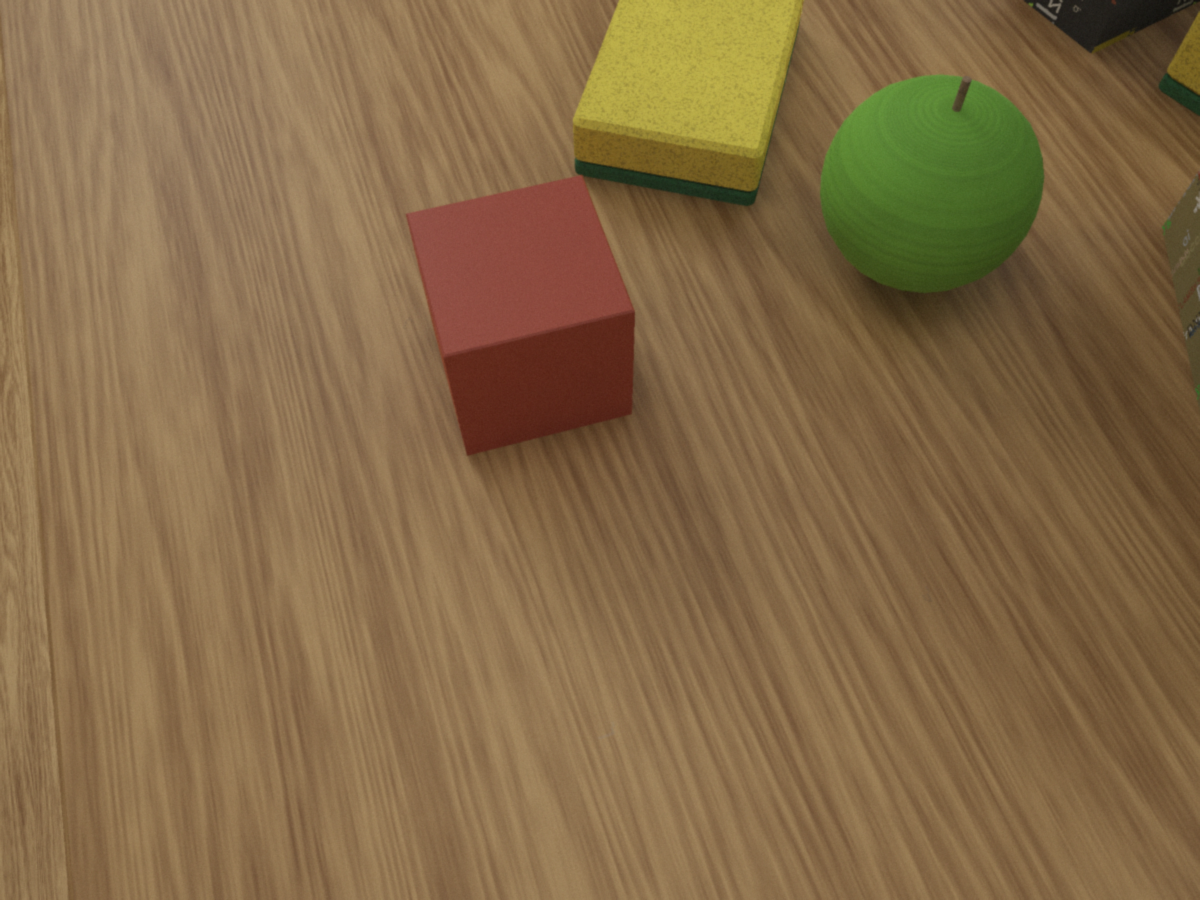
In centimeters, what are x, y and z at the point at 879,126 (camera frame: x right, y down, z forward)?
(7.9, -9.1, 29.5)

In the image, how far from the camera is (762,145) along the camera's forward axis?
0.334m

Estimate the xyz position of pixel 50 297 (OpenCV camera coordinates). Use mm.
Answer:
(-176, -49, 336)

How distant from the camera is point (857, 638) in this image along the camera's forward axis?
275 mm

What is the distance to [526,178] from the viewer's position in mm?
360

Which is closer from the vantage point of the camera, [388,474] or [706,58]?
[388,474]

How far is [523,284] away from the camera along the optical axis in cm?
27.2

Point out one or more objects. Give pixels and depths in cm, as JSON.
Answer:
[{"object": "cube", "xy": [526, 312], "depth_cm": 26.8}]

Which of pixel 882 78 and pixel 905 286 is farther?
pixel 882 78

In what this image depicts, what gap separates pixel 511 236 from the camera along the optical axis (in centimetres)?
28.1

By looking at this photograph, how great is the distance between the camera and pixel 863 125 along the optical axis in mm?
300

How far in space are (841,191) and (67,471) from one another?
238 millimetres

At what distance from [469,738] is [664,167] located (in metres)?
0.193

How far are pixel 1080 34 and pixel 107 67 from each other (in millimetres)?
361

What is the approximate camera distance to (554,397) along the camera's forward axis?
29.1 centimetres

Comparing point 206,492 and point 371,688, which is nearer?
point 371,688

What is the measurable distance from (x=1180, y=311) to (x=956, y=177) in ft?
0.322

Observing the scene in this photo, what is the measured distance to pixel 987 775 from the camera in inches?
10.12
